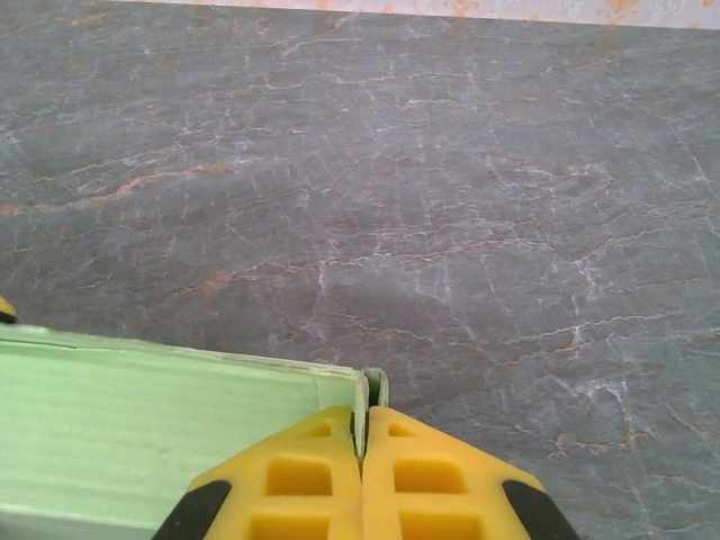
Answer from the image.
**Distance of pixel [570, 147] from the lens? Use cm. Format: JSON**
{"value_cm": 30.8}

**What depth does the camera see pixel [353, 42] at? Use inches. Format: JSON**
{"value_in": 16.1}

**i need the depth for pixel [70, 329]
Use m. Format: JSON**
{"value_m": 0.235}

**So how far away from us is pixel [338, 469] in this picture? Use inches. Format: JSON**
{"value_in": 2.7}

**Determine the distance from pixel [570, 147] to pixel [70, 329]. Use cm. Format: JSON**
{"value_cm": 33.4}

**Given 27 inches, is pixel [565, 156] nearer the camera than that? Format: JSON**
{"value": true}

